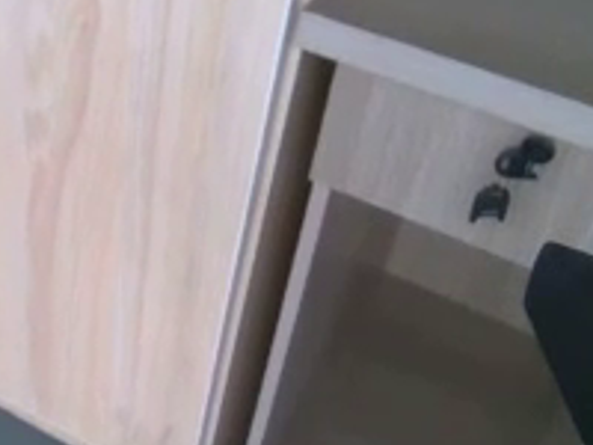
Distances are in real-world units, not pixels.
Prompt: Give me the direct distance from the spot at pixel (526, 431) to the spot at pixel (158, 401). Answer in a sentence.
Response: It comes to 0.401 m.

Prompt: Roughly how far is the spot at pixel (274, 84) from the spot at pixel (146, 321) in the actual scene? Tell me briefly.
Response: Close to 0.279 m.

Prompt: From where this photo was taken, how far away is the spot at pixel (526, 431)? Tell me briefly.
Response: Maybe 1.090 m.

